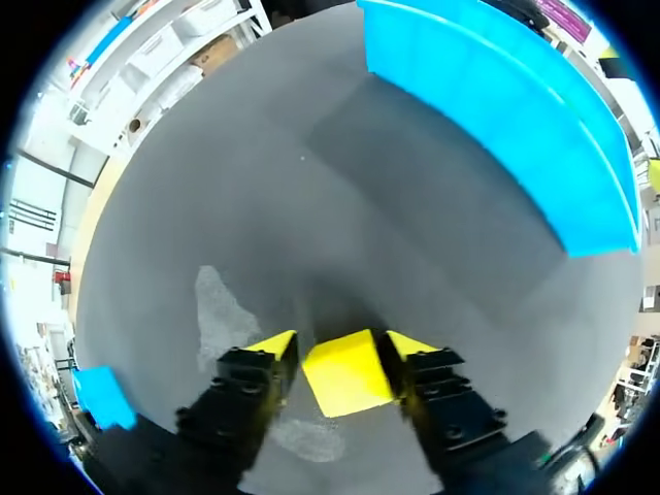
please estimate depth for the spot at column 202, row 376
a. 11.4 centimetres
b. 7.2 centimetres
a
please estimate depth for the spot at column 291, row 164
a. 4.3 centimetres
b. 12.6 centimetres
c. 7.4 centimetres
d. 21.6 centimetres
b
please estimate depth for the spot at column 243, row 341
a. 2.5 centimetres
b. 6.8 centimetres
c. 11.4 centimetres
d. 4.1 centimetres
c
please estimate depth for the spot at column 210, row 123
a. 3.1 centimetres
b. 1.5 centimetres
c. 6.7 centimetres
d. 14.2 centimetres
d
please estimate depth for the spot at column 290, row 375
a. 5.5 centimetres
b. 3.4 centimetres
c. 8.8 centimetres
c
